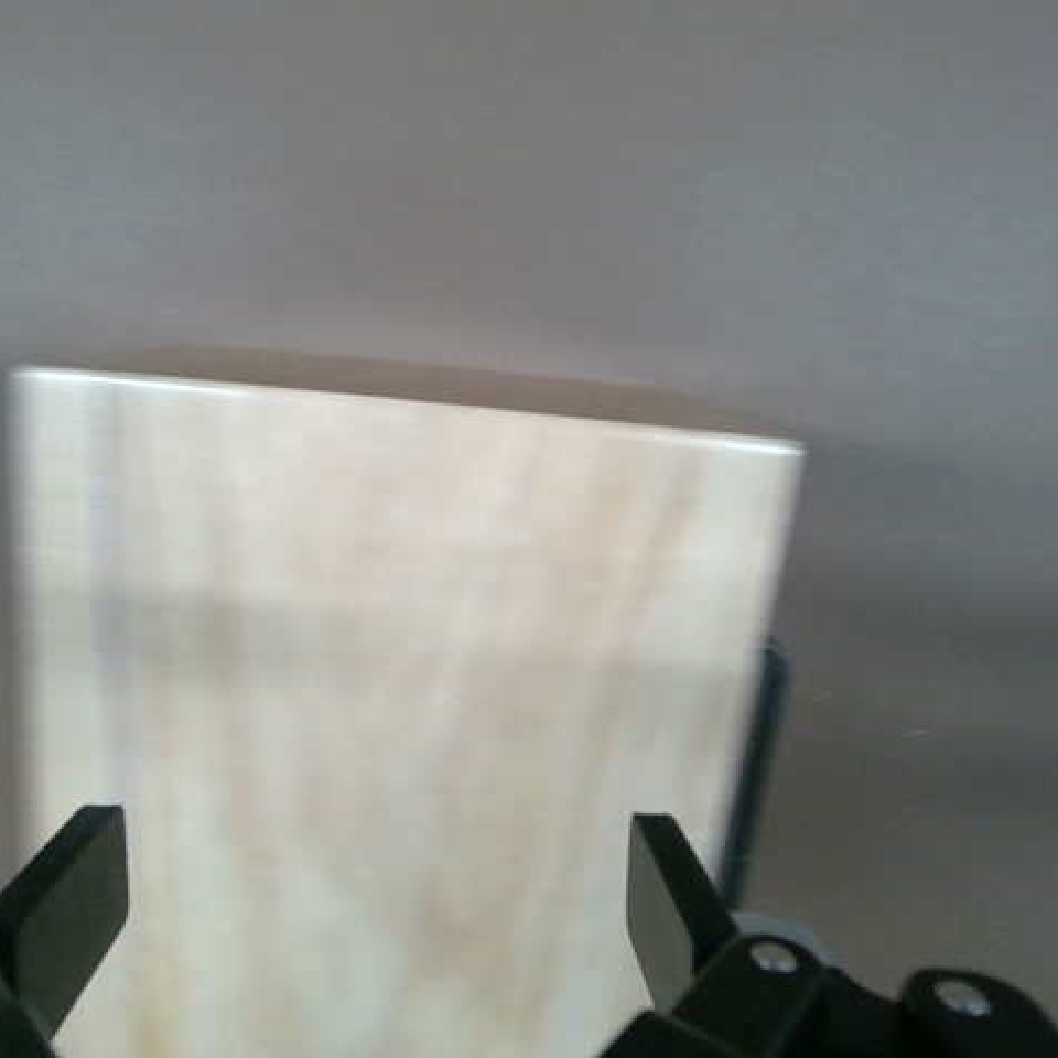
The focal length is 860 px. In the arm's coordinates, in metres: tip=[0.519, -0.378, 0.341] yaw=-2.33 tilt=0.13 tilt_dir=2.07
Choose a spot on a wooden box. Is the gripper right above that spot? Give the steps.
Wooden box: at (402, 704)
Where the gripper would land: (418, 634)
Error right in the image ≈ -0.006 m
Error up in the image ≈ -0.027 m
Image right, in the arm's axes = (cos(yaw), sin(yaw)) = (cos(-2.33), sin(-2.33)) = (-0.688, -0.725)
Image up, in the arm's axes = (-sin(yaw), cos(yaw)) = (0.725, -0.688)
Move = error right × image right + error up × image up = -0.006 × (-0.688, -0.725) + (-0.027) × (0.725, -0.688) = (-0.015, 0.023) m
Goal = tip + move = (0.519, -0.378) + (-0.015, 0.023) = (0.504, -0.355) m
Length of the move = √((-0.015)² + 0.023²) = 0.027 m
Lined up (within 0.02 m)? 0.027 ≥ 0.02, so no
